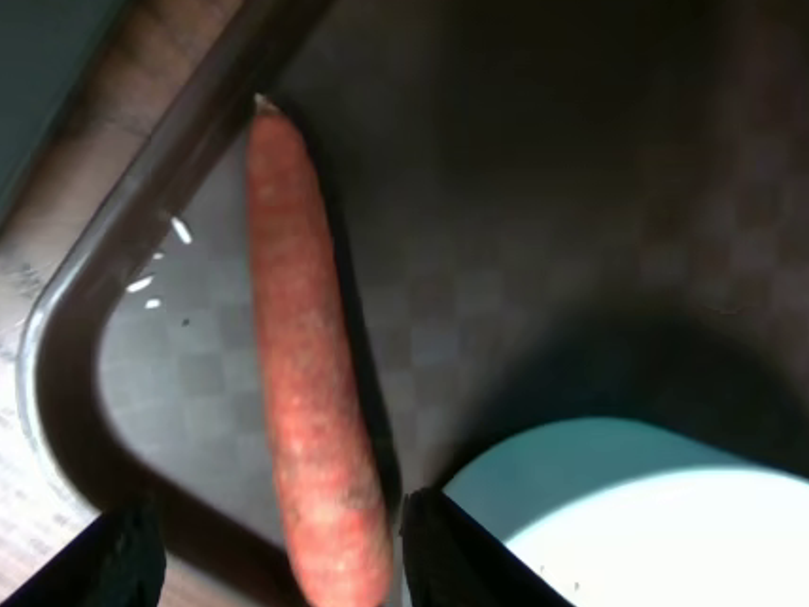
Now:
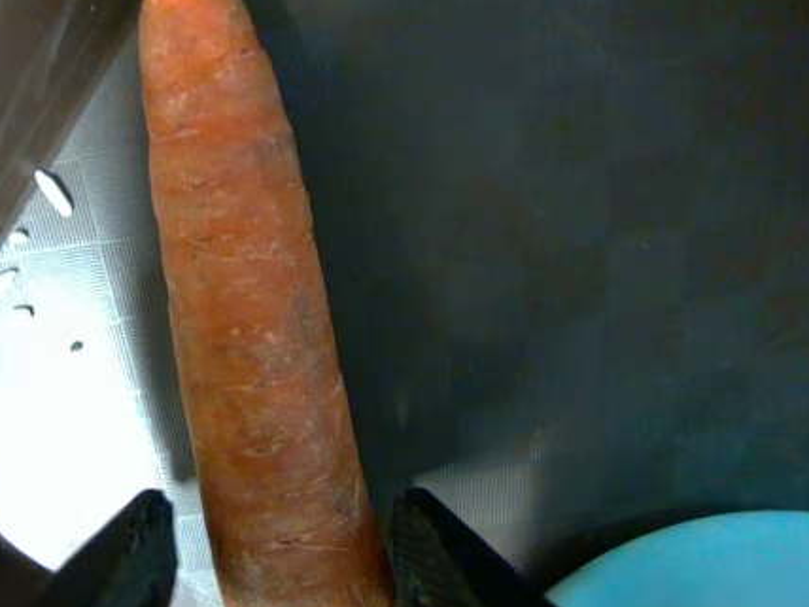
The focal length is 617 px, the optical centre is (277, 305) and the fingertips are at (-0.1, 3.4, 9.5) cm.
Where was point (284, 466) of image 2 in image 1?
[316, 386]
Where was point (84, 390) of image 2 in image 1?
[187, 349]
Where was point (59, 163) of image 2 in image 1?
[184, 215]
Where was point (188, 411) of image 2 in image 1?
[259, 357]
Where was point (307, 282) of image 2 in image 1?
[331, 286]
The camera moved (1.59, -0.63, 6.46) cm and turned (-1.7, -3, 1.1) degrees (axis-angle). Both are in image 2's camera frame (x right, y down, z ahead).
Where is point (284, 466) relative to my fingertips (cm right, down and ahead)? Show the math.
Same point in image 1: (316, 386)
Lens distortion: small
Corrected for the turn = (316, 386) rotated by (1.7, 3, -1.1) degrees = (350, 367)
Shift in y = 367 - 466 = -99 px
Pixels from centre = 367 - 305 = 62 px
Depth = (focal length * move down - pixels from centre * move ahead) / shift = (617 * (-0.63) - 62 * 6.46) / (-99) = (-388.71 - 400.52) / (-99) = -789.23 / (-99) = 8.0 cm
Right of the camera = (x - centre x) * depth / focal length = (284 - 277) * 8.0 / 617 = 0.1 cm
Down from the camera = (y - centre y) * depth / focal length = (466 - 305) * 8.0 / 617 = 2.1 cm
From the fingertips = (right, down, depth) - fingertips = (0.1, 2.1, 8.0) - (-0.1, 3.4, 9.5) = (0.2, -1.3, -1.5) cm
Between the fingers? no
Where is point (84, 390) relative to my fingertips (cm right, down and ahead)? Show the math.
Same point in image 1: (187, 349)
Lens distortion: small
Corrected for the turn = (187, 349) rotated by (1.7, 3, -1.1) degrees = (221, 332)
Shift in x = 221 - 84 = 137 px
Pixels from centre = 221 - 277 = -56 px
Depth = (focal length * move right - pixels from centre * move ahead) / shift = (617 * 1.59 - (-56) * 6.46) / 137 = (981.03 - (-361.76)) / 137 = 1342.79 / 137 = 9.8 cm
Right of the camera = (x - centre x) * depth / focal length = (84 - 277) * 9.8 / 617 = -3.1 cm
Down from the camera = (y - centre y) * depth / focal length = (390 - 305) * 9.8 / 617 = 1.4 cm
From the fingertips = (right, down, depth) - fingertips = (-3.1, 1.4, 9.8) - (-0.1, 3.4, 9.5) = (-3.0, -2.0, 0.3) cm
Between the fingers? maybe
